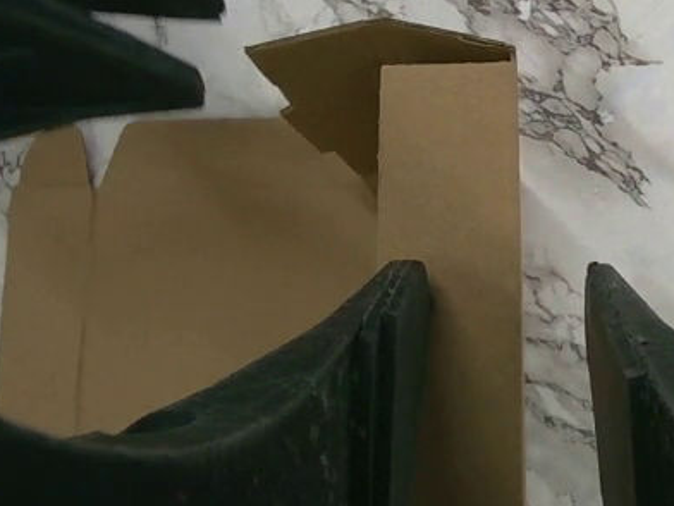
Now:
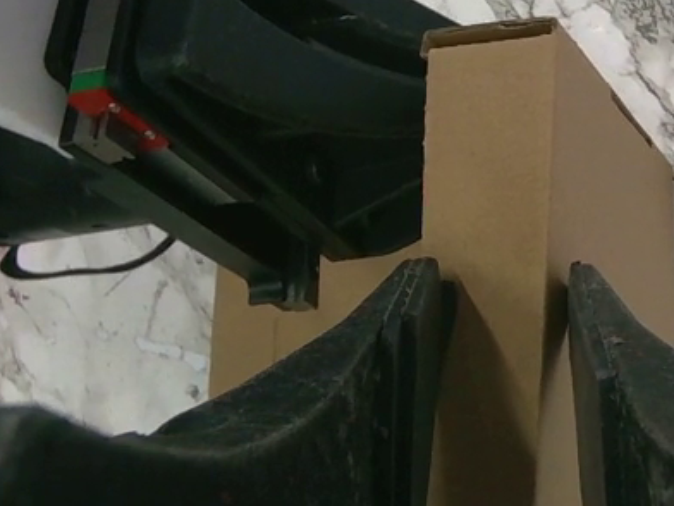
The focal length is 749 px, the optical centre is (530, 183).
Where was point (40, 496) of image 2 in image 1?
on the gripper
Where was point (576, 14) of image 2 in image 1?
out of view
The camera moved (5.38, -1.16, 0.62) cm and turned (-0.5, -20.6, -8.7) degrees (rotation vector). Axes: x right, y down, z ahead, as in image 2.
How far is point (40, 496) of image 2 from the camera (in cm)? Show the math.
Same point in image 1: it moves with the camera, so can't triangulate
Estimated depth ≈ 3.3 cm
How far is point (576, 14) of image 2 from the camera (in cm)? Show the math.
Same point in image 1: out of view, so can't triangulate
Estimated depth ≈ 29.2 cm
